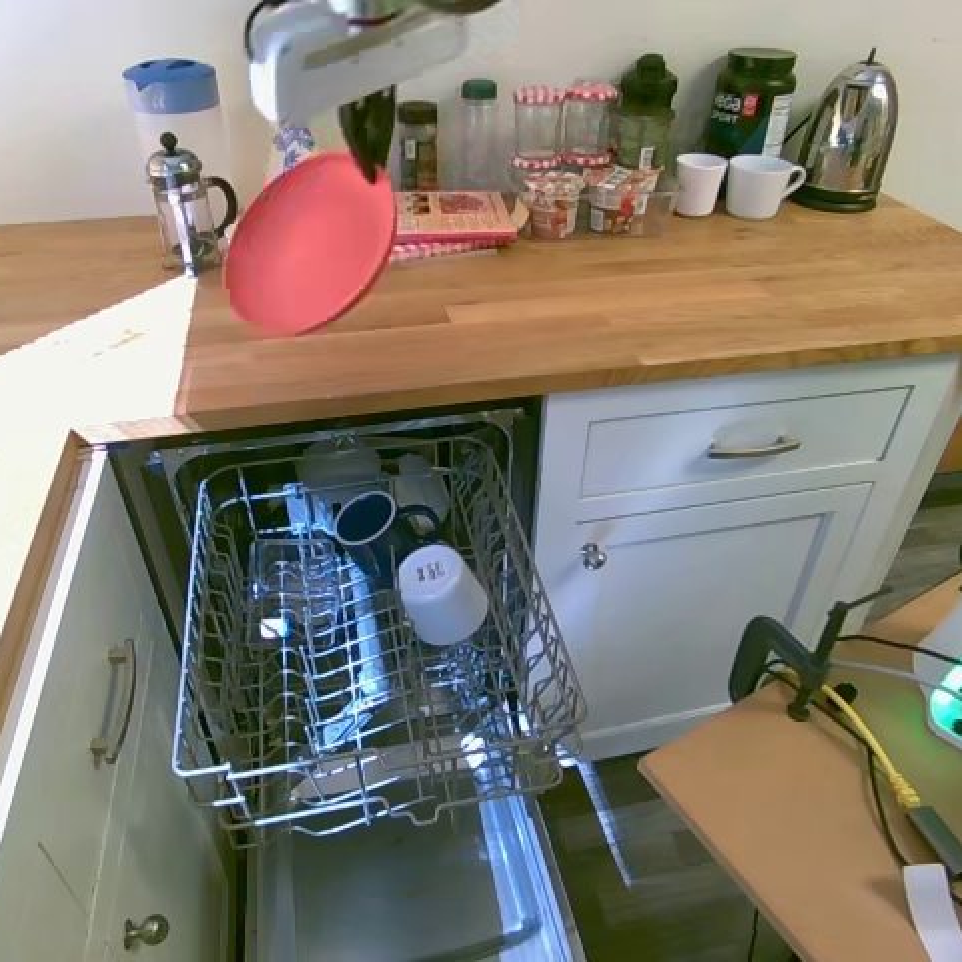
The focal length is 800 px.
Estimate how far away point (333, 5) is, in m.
0.59
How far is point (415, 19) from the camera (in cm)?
65.6
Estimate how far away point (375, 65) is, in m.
0.66
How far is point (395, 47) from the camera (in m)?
0.66
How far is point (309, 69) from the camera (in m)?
0.63
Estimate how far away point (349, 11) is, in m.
0.59
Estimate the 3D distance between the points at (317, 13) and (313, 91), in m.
0.06
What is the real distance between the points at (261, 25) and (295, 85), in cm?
4.9
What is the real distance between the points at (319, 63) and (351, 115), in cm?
6.5
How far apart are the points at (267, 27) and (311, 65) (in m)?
0.04
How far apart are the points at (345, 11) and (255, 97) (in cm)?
9.9
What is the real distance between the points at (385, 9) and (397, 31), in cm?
5.7
